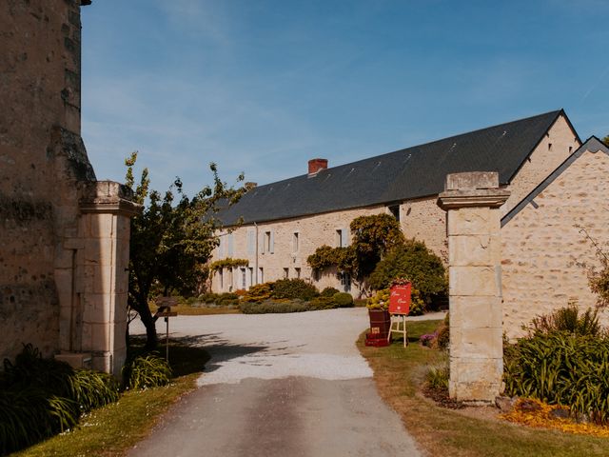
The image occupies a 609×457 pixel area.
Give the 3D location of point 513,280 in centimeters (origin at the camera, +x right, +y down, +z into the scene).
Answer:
(425, 106, 1060)

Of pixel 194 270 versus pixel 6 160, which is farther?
pixel 194 270

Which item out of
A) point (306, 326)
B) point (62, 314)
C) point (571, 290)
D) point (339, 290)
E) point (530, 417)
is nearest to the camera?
point (530, 417)

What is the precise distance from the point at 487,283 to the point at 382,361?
4123mm

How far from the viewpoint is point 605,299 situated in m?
9.90

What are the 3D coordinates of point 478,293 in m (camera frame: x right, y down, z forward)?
(2.39, 0.90, 7.16)

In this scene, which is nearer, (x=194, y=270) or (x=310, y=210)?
(x=194, y=270)

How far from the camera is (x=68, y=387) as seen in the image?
684 cm

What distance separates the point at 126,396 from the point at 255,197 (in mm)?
30983

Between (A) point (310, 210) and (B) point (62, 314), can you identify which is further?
(A) point (310, 210)

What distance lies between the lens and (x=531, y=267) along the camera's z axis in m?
10.5

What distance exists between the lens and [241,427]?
6301 millimetres

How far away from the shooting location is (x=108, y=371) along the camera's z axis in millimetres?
7656

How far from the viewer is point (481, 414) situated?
670 centimetres

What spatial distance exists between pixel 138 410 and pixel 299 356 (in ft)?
17.1

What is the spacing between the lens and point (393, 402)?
7414 millimetres

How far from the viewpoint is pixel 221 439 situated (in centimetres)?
584

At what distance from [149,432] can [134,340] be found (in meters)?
9.35

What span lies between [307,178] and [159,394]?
2780cm

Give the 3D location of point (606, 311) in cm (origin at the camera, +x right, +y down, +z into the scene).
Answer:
(575, 159, 992)

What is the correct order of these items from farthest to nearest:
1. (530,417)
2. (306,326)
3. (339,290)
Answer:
(339,290)
(306,326)
(530,417)

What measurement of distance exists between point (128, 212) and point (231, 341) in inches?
296

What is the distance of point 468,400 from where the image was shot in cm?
707
